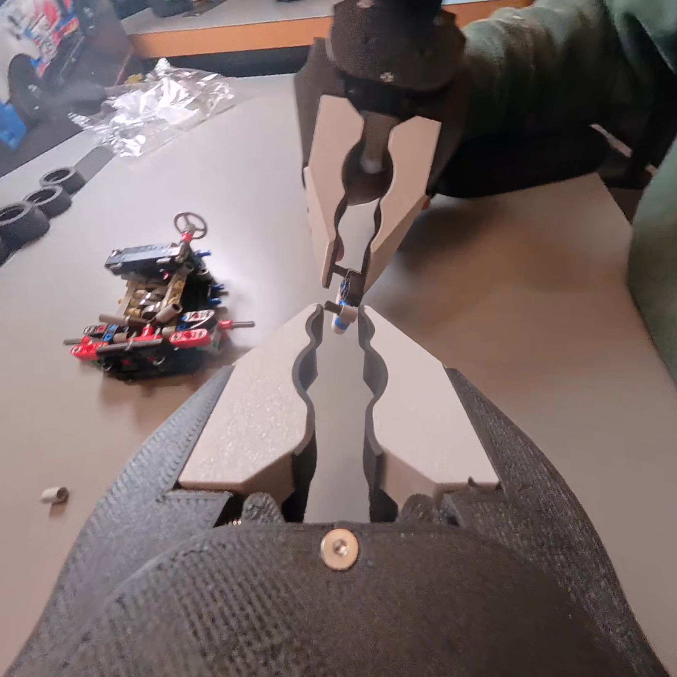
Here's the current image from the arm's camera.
1. The partly built lego vehicle located at 156,307: more than 50 cm from the lens or not?
no
2. What's the distance to the crumpled plastic bag located at 152,108 from the camera position?
Along the camera's viewing axis, the crumpled plastic bag located at 152,108 is 44.7 cm out.
3. I want to know how far point 45,379 is from the crumpled plastic bag located at 152,108.
A string stretched from point 45,379 to the crumpled plastic bag located at 152,108 would measure 43.1 cm.
4. What depth would a depth sensor at the camera report for point 554,362?
Point 554,362 is at a depth of 19.0 cm.
5. Estimate the camera's range to point 219,310.
The camera sees point 219,310 at a depth of 24.2 cm.
6. how far away is point 363,241 from the camera in this shot
Point 363,241 appears at a camera distance of 27.2 cm.
7. nearer the camera? point 137,637 or point 45,379
When point 137,637 and point 45,379 are compared by distance to the camera, the closer is point 137,637.
